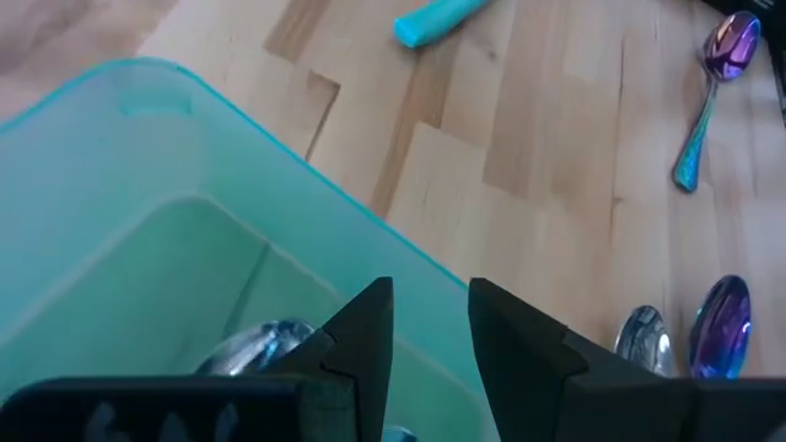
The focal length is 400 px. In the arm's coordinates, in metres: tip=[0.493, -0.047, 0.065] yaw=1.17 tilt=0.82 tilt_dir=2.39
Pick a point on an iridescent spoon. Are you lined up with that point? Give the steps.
Iridescent spoon: at (721, 327)
Where the gripper would land if lowered vertically: (366, 329)
Gap right in the picture ≈ 0.187 m
Gap up in the picture ≈ 0.007 m
Picture right, in the arm's axes = (cos(yaw), sin(yaw)) = (cos(1.17), sin(1.17)) = (0.390, 0.921)
Picture up, in the arm's axes = (-sin(yaw), cos(yaw)) = (-0.921, 0.390)
Move = gap right · picture right + gap up · picture up = 0.187 · (0.390, 0.921) + 0.007 · (-0.921, 0.390) = (0.066, 0.175) m
Goal = tip + move = (0.493, -0.047) + (0.066, 0.175) = (0.559, 0.128) m
Distance to move = √(0.066² + 0.175²) = 0.187 m
Lined up (within 0.02 m)? 0.187 ≥ 0.02, so no
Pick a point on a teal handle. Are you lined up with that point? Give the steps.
Teal handle: at (689, 161)
Where the gripper would land if lowered vertically: (366, 329)
Gap right in the picture ≈ 0.230 m
Gap up in the picture ≈ 0.124 m
Picture right, in the arm's axes = (cos(yaw), sin(yaw)) = (cos(1.17), sin(1.17)) = (0.390, 0.921)
Picture up, in the arm's axes = (-sin(yaw), cos(yaw)) = (-0.921, 0.390)
Move = gap right · picture right + gap up · picture up = 0.230 · (0.390, 0.921) + 0.124 · (-0.921, 0.390) = (-0.025, 0.260) m
Goal = tip + move = (0.493, -0.047) + (-0.025, 0.260) = (0.468, 0.213) m
Distance to move = √((-0.025)² + 0.260²) = 0.261 m
Lined up (within 0.02 m)? 0.261 ≥ 0.02, so no
